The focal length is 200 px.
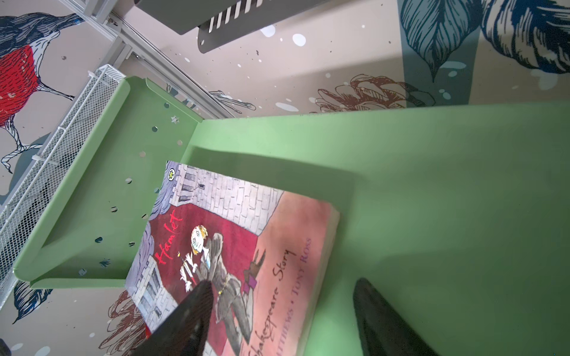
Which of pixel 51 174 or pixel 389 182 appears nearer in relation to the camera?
pixel 389 182

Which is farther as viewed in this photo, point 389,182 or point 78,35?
point 78,35

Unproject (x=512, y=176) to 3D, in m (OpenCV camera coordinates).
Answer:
(0.098, 0.001, 0.086)

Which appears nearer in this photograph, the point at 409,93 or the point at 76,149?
the point at 409,93

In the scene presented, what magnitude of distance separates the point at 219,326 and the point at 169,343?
0.080m

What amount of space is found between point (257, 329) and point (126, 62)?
0.623m

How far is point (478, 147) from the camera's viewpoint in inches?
3.73

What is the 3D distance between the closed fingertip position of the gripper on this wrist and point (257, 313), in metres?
0.036

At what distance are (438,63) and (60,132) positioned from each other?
68.6cm

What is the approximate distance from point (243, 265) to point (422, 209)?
0.353 ft

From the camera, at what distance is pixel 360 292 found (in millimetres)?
87

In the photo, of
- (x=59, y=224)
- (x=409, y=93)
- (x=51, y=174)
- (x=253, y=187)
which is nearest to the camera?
(x=253, y=187)

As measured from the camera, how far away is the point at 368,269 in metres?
0.105

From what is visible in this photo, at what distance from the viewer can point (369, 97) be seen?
39.6cm

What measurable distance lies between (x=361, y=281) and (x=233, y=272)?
82mm

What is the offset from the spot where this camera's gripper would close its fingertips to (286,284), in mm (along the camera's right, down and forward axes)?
(2, 7, 17)

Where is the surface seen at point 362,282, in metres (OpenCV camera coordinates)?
(0.035, 0.045, 0.090)

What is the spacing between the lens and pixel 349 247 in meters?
0.114

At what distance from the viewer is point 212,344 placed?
12.9 cm

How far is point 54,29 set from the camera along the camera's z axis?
40.3 cm

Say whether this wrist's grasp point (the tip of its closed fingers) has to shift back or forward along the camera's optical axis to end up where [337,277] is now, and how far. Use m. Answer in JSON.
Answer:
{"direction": "forward", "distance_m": 0.018}

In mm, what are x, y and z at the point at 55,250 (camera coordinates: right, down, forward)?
(-202, 63, 178)

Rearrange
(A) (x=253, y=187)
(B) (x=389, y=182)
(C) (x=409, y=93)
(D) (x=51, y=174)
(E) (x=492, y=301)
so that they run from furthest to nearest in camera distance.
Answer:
(D) (x=51, y=174), (C) (x=409, y=93), (A) (x=253, y=187), (B) (x=389, y=182), (E) (x=492, y=301)

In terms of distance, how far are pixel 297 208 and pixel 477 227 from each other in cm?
8.2

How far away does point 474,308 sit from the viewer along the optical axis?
3.16 inches

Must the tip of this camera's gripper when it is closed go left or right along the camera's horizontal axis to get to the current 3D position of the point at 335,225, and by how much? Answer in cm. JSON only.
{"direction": "right", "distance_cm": 3.1}

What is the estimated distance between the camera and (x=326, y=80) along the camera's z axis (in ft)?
1.318
